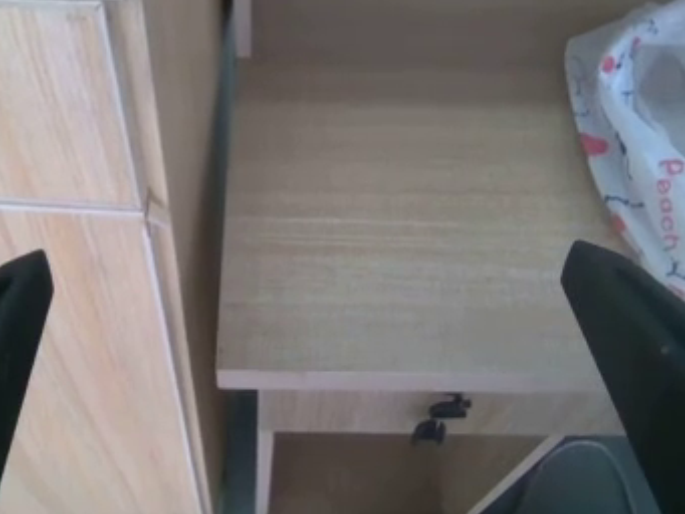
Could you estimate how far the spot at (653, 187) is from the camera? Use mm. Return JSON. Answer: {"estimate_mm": 484}
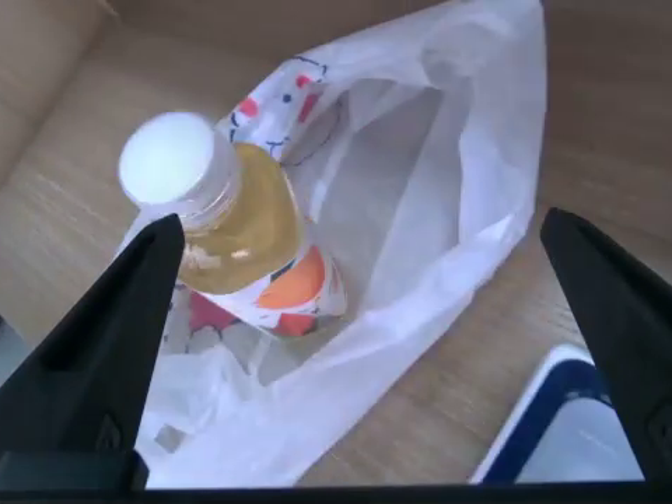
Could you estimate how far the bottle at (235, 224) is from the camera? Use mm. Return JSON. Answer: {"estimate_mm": 185}
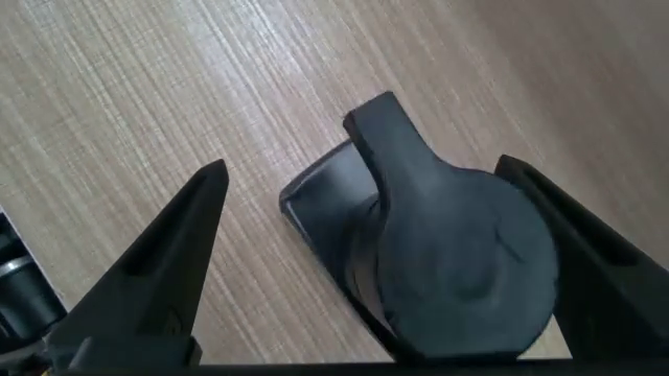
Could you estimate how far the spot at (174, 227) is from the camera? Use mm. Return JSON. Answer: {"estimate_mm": 87}
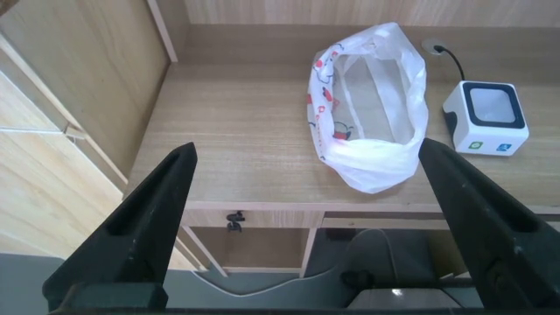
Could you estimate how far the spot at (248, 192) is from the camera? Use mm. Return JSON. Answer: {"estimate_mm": 440}
